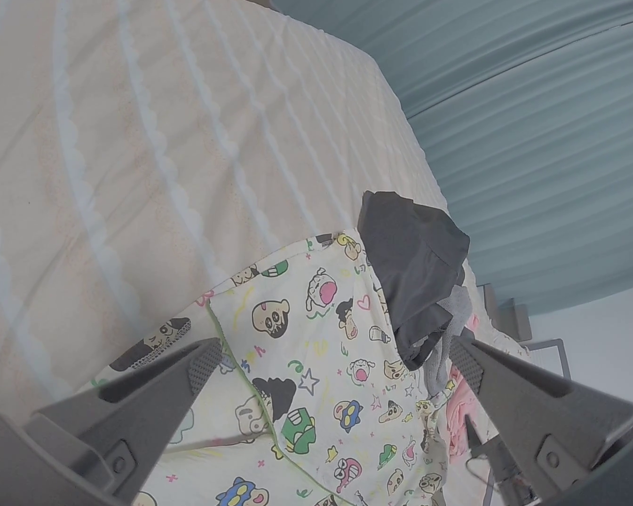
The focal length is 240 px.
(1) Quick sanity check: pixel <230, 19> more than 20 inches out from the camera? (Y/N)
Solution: N.
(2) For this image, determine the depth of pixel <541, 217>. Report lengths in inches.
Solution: Roughly 43.3 inches.
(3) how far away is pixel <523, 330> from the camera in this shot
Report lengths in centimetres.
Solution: Roughly 132.6 centimetres.
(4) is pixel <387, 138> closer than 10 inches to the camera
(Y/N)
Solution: N.
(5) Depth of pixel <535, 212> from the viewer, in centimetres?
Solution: I'd estimate 110.2 centimetres.
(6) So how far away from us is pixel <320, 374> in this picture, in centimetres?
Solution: It's 26.4 centimetres away.
